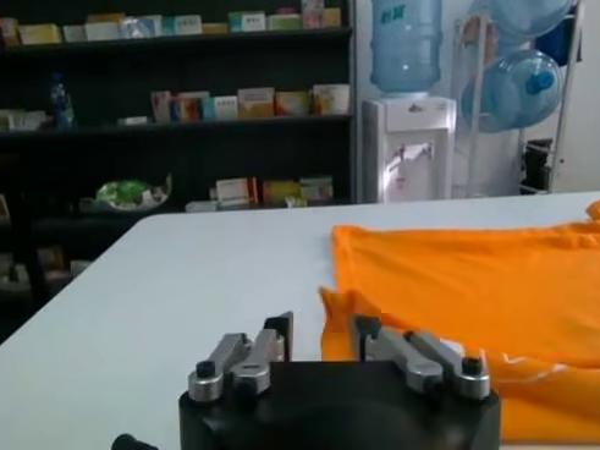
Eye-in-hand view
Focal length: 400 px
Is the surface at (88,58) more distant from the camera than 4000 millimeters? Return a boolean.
False
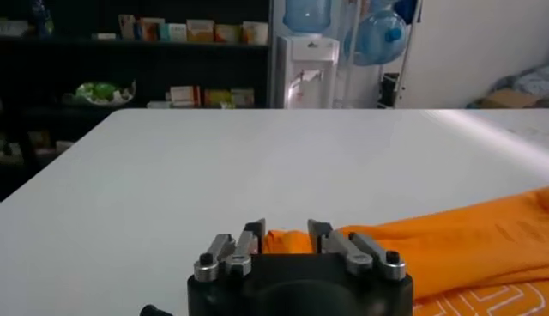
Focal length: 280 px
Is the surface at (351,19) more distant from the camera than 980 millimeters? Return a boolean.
True
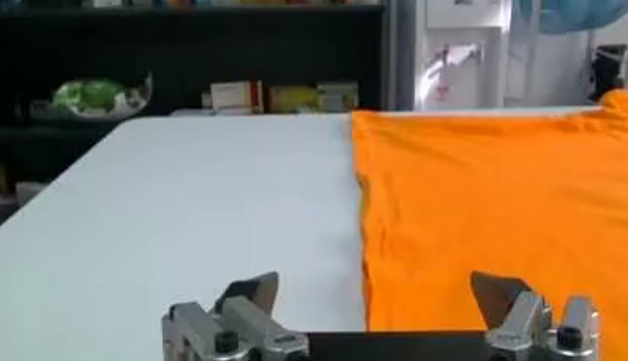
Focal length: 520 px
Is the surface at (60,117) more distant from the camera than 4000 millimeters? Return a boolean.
False
